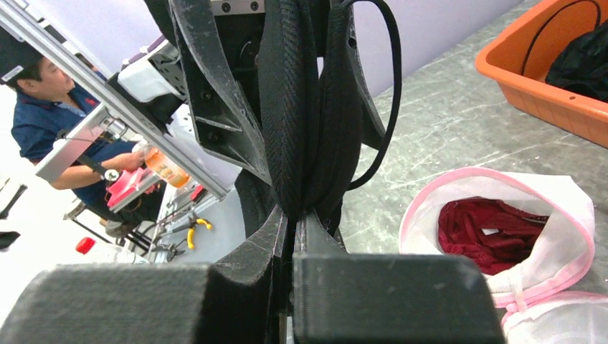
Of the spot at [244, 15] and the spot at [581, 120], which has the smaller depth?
spot at [244, 15]
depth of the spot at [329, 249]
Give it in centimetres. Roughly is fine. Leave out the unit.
9
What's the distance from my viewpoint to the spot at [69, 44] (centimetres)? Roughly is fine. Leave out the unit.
63
